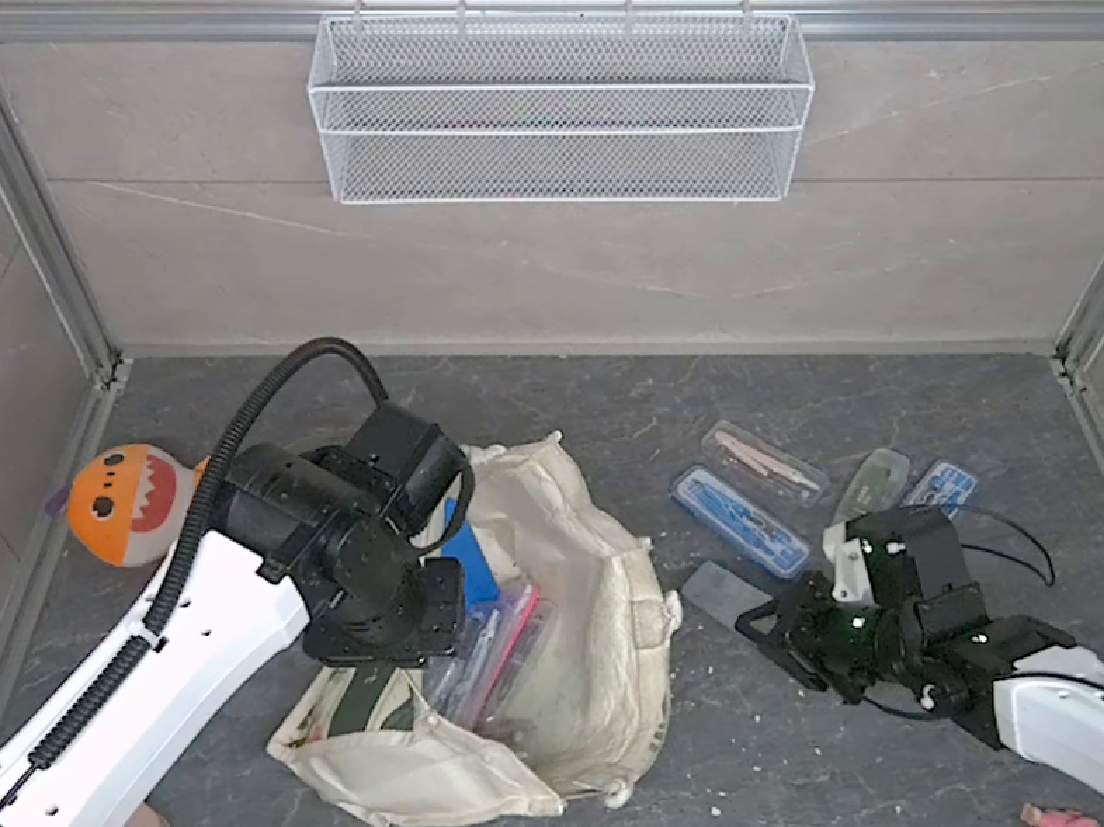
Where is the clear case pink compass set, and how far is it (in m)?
(777, 465), 1.116 m
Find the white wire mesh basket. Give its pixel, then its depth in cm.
(402, 120), 102.4 cm
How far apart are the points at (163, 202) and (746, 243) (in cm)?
64.7
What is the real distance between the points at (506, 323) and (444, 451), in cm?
64.1
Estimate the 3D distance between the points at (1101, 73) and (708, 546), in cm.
60.2
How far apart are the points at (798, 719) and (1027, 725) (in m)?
0.34
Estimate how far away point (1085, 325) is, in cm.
122.4
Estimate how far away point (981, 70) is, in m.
0.99
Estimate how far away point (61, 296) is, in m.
1.16
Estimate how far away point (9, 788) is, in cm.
41.6
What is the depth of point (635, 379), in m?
1.21
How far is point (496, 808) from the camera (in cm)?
75.0
